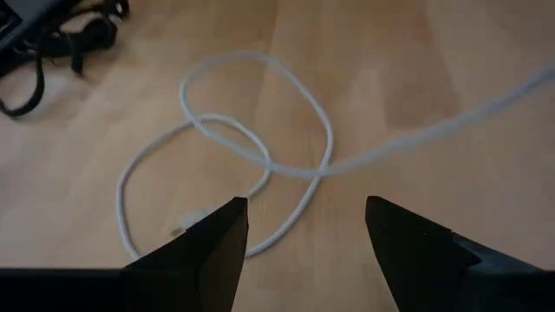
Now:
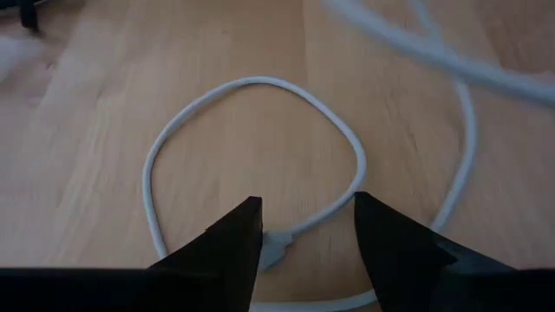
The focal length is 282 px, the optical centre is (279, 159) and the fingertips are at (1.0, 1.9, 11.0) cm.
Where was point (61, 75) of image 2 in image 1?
[88, 106]
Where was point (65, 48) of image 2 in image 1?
[97, 87]
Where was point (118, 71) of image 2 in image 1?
[128, 105]
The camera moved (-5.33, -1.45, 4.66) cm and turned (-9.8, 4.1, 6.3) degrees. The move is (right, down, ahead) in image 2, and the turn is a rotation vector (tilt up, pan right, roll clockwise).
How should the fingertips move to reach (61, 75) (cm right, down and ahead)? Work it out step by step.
Same point in image 1: (88, 106)
Lens distortion: small
Without the rotation = (88, 106) rotated by (9.8, -4.1, -6.3) degrees = (40, 75)
Shift in x = 40 − 61 = -21 px
Pixels from centre = 40 − 279 = -239 px
Depth = (focal length × move right − pixels from centre × move ahead) / shift = (282 × (-5.33) − (-239) × 4.66) / (-21) = (-1503.06 − (-1113.74)) / (-21) = -389.32 / (-21) = 18.5 cm
Right of the camera ≈ -14.5 cm
Down from the camera ≈ -5.6 cm
From the fingertips = (right, down, depth) − fingertips = (-14.5, -5.6, 18.5) − (1.0, 1.9, 11.0) = (-15.5, -7.5, 7.5) cm
Is that point where the fingertips would close? no
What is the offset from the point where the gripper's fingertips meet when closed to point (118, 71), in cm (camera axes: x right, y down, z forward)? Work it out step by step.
Same point in image 1: (128, 105)
Lens distortion: small
Without the rotation = (128, 105) rotated by (9.8, -4.1, -6.3) degrees = (85, 69)
Shift in x = 85 − 118 = -33 px
Pixels from centre = 85 − 279 = -194 px
Depth = (focal length × move right − pixels from centre × move ahead) / shift = (282 × (-5.33) − (-194) × 4.66) / (-33) = (-1503.06 − (-904.04)) / (-33) = -599.02 / (-33) = 18.2 cm
Right of the camera ≈ -10.6 cm
Down from the camera ≈ -5.7 cm
From the fingertips = (right, down, depth) − fingertips = (-10.6, -5.7, 18.2) − (1.0, 1.9, 11.0) = (-11.6, -7.6, 7.2) cm
Is that point where the fingertips would close? no
